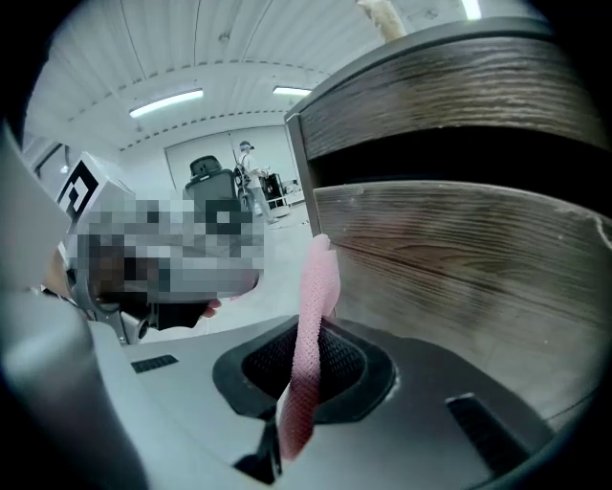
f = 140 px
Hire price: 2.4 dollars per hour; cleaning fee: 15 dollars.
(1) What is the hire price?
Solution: 2.4 dollars per hour
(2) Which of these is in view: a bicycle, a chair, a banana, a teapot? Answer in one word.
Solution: Chair
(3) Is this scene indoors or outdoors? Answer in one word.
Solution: Indoors
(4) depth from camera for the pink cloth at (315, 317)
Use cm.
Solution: around 8.7 cm
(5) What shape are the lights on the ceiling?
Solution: The ceiling lights are long and narrow, like straight bars.
